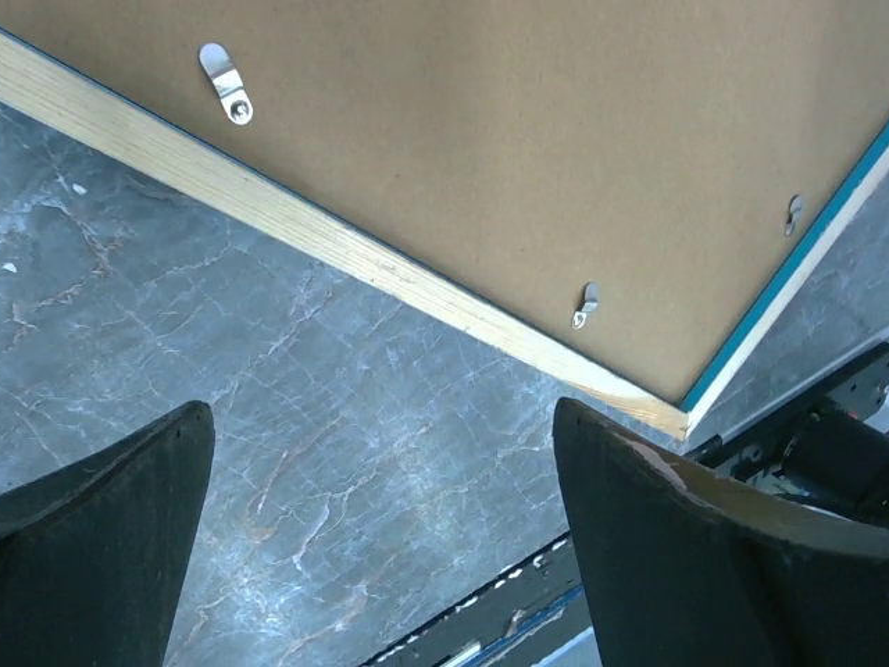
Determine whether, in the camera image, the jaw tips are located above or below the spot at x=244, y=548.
Above.
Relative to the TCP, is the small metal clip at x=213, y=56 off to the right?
No.
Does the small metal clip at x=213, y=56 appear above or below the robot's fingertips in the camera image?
Above.
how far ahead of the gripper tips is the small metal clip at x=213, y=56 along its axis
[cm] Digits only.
8.8
